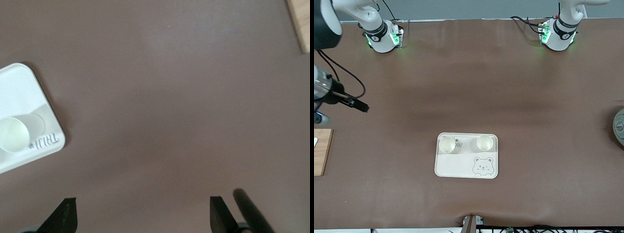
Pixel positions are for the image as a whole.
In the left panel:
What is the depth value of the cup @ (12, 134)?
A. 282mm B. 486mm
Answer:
B.
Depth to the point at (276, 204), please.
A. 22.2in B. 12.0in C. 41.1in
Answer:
A.
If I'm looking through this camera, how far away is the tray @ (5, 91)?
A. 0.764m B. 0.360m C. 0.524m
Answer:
C.
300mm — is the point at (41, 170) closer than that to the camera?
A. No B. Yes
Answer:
A.
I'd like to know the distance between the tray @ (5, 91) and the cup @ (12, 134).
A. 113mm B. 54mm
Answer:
A.
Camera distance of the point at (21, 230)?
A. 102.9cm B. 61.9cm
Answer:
B.
